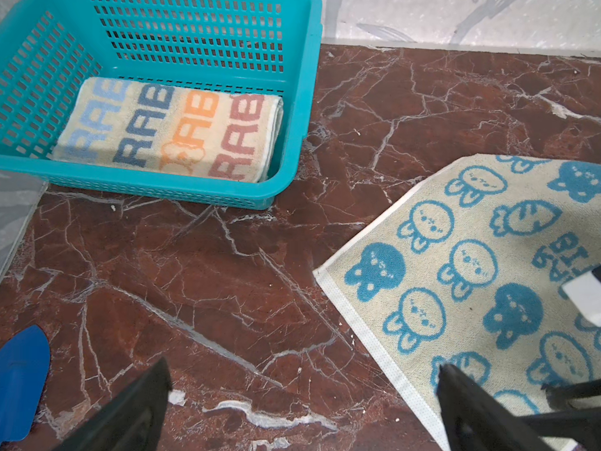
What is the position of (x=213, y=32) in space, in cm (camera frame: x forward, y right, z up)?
(36.4, -11.5, 23.8)

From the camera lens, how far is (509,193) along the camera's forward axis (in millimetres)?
334

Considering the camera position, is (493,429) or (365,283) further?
(365,283)

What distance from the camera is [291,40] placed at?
35.5 cm

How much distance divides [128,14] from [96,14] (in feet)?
0.146

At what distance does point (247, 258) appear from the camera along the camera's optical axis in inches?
12.38

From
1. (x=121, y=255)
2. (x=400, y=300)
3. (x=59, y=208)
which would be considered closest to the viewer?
(x=400, y=300)

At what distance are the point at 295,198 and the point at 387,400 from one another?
0.219 metres

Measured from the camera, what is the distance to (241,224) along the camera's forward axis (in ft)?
1.079

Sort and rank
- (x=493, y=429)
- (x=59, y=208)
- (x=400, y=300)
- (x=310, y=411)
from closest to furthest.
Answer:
(x=493, y=429)
(x=310, y=411)
(x=400, y=300)
(x=59, y=208)

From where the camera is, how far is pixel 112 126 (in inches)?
13.35

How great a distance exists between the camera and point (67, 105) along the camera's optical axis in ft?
1.188

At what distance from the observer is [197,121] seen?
0.338 meters

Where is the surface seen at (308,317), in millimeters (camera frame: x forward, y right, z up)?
(291, 9, -90)

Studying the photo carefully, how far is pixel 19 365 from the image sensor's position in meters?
0.277

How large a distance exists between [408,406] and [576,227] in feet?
0.894

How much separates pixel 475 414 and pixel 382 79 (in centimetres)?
41.9

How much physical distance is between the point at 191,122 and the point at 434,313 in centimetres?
34.3

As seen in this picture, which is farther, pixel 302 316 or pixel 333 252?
pixel 333 252

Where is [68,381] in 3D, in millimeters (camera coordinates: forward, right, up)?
(276, -230, -144)

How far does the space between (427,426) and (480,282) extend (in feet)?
0.475

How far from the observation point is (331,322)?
288mm

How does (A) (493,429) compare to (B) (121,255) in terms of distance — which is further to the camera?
(B) (121,255)
